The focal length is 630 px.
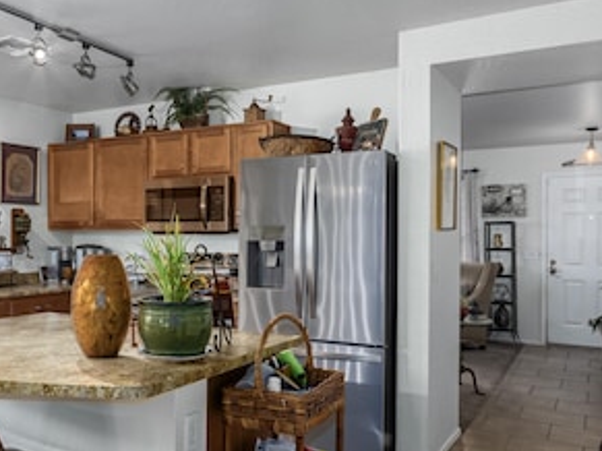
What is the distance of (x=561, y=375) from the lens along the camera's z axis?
251 inches

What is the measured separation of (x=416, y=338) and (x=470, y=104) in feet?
8.78

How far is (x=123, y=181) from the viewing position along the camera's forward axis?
509 cm

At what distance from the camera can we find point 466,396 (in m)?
5.51

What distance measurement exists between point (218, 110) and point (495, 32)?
2.29 metres

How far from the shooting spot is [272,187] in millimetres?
3874

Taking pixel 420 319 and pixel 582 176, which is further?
pixel 582 176

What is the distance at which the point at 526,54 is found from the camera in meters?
3.52

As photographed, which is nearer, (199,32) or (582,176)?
(199,32)

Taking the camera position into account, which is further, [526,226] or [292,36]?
[526,226]

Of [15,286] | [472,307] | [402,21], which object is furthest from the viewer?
[472,307]

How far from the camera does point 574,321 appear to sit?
808cm

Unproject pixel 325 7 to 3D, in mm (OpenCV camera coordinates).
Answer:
(107, -1115, 3279)

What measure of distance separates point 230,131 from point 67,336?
263cm

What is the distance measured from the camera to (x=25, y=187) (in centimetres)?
527

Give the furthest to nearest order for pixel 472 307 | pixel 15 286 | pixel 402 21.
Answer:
pixel 472 307, pixel 15 286, pixel 402 21

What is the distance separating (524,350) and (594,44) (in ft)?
16.5

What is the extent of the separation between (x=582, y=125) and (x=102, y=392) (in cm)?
637

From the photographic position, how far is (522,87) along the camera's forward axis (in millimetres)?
4315

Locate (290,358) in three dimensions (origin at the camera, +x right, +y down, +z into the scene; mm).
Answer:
(-47, 461, 2190)

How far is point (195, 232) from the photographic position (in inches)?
191

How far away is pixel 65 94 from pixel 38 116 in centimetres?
63

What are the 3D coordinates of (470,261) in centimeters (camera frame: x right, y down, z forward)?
(206, 46, 830)
